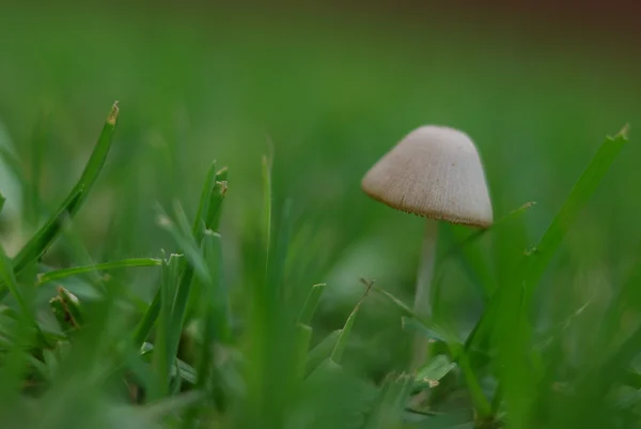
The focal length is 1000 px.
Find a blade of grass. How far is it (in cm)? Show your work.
Location: (71, 200)
Edges: (19, 271), (118, 106)
Span in pixels = √((118 − 19)² + (271 − 106)²) = 192 px
Real span ≈ 3.0 cm
Distance = focal length × real span ÷ span in pixels = 1000 × 3.0 ÷ 192 = 15.6 cm
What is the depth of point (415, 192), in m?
0.167
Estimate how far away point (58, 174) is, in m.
0.223
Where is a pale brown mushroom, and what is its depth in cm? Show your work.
Location: (432, 194)
Edges: (421, 363), (434, 125)
Span in pixels = √((434 − 421)² + (363 − 125)²) = 238 px
Real span ≈ 4.1 cm
Distance = focal length × real span ÷ span in pixels = 1000 × 4.1 ÷ 238 = 17.2 cm
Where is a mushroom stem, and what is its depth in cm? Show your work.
Location: (424, 289)
Edges: (417, 368), (431, 219)
Span in pixels = √((431 − 417)² + (368 − 219)²) = 150 px
Real span ≈ 2.6 cm
Distance = focal length × real span ÷ span in pixels = 1000 × 2.6 ÷ 150 = 17.3 cm
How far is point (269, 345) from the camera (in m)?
0.136
